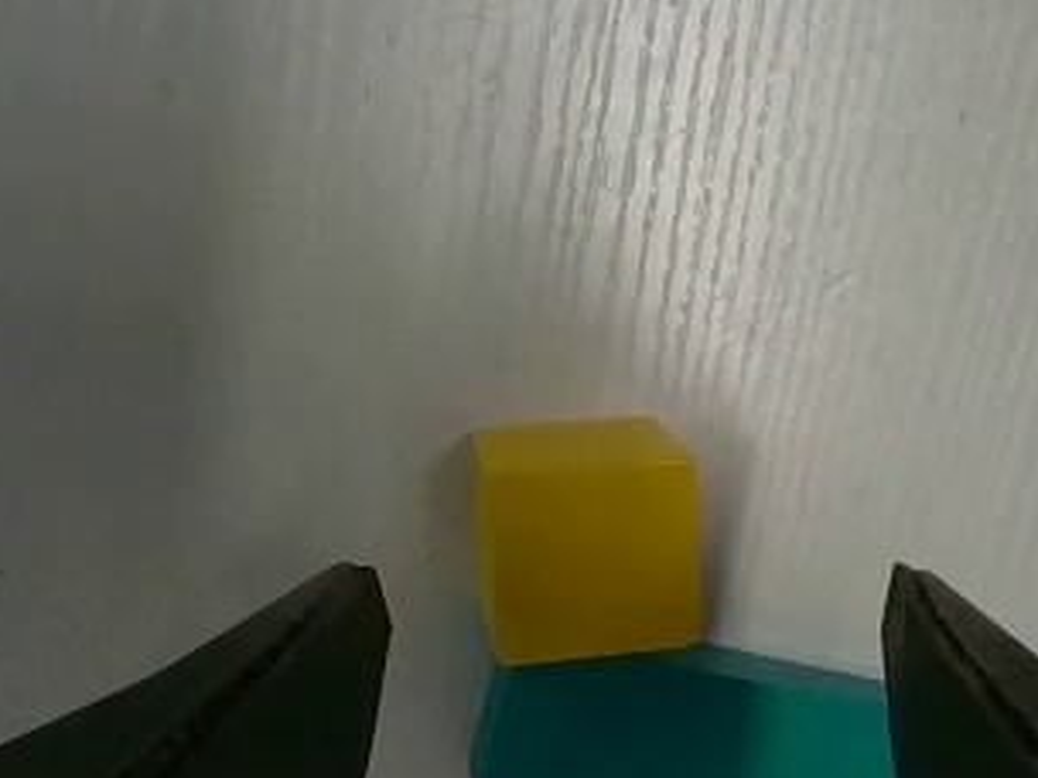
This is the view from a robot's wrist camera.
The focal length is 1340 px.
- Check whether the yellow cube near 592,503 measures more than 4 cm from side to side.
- No.
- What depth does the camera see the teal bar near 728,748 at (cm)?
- About 18.1 cm from the camera.
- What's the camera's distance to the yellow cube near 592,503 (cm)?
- The depth is 16.1 cm.
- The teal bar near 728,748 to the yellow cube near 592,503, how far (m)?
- 0.043 m
